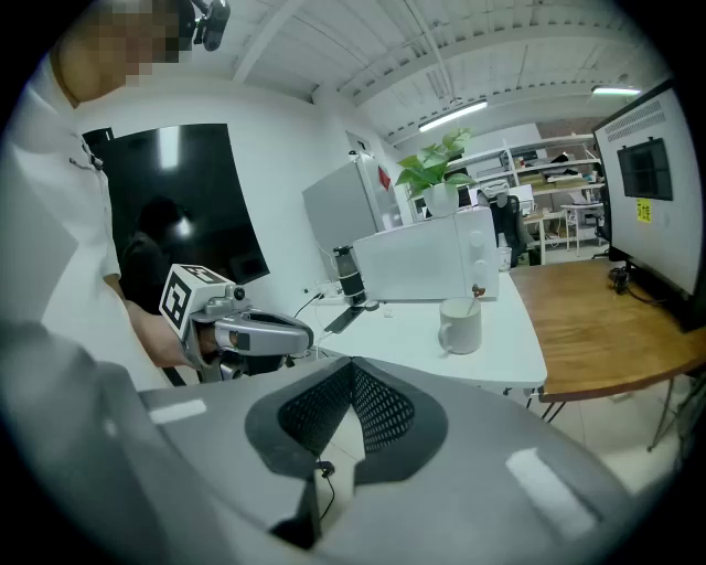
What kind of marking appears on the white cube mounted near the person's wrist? The cube bears black-and-white square fiducial patterns.
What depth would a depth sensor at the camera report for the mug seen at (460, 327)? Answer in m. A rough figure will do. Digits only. 0.3
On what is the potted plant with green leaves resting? On top of the white box-shaped appliance
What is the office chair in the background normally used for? It is normally used for sitting, typically while working at a desk.
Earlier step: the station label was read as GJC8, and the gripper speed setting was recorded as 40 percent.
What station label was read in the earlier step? The station label was read as GJC8.
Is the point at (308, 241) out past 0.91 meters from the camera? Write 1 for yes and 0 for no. 1
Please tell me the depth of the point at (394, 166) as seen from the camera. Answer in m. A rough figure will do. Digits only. 2.9
